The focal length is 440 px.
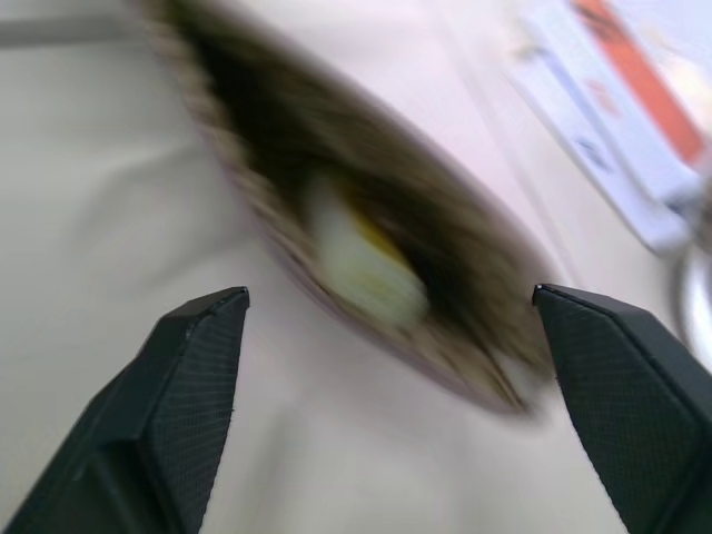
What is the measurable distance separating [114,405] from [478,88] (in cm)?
31.1

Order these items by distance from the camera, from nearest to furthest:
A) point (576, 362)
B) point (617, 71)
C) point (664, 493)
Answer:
point (664, 493) → point (576, 362) → point (617, 71)

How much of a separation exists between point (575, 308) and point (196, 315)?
0.230 ft

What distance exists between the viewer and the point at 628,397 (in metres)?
0.067

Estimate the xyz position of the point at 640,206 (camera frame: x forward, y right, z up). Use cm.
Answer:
(32.1, 21.5, 4.5)

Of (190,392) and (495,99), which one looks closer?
(190,392)

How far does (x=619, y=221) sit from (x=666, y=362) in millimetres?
314

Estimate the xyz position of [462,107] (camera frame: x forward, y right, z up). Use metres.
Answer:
(0.287, 0.073, 0.105)

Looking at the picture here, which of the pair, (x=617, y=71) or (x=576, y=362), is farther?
(x=617, y=71)

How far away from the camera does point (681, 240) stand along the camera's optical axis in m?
0.348

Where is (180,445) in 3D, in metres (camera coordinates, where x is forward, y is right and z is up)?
(0.063, -0.025, -0.026)

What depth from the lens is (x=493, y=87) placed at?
315 mm

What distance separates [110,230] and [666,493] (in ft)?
0.542

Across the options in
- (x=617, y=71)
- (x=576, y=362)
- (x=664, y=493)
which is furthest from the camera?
(x=617, y=71)

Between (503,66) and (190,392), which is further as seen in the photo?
(503,66)

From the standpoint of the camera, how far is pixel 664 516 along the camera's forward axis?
61 millimetres

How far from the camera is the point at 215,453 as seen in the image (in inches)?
3.06

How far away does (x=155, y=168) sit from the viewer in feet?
0.554

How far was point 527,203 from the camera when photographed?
0.927 feet

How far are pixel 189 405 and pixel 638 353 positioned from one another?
0.226ft

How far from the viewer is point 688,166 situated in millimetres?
294

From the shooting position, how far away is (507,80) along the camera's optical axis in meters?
0.329

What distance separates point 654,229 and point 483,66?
0.578 feet
